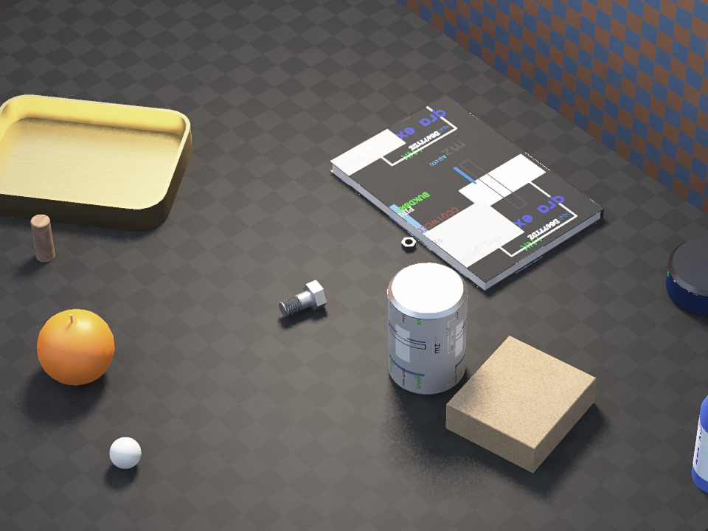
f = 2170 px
the camera and the book @ x=466, y=192 more than 1 meter apart? Return a boolean.
true
Can you estimate how far the spot at x=411, y=150 is from the spot at x=698, y=197 in metres?
Best guess: 0.40 meters.
Depth to the ball @ x=125, y=453, please. (in metres)
Depth: 1.98 meters.
From where this photo was taken, how far away is the bolt @ x=304, y=299 in metres?
About 2.13 meters from the camera.
Depth of the cylinder @ x=43, y=238 from the viewer in metres?
The depth is 2.18 meters.
Estimate, in the real 3D scene, the distance from the book @ x=466, y=192 to the spot at x=70, y=377. (in metres)
Straight line: 0.47 meters.
How far do you reckon the ball @ x=125, y=453 is from the bolt @ x=304, y=299 in metres?
Just about 0.26 meters.
The spot at x=391, y=161 is how far from the camera in metres?
2.28 meters, roughly.
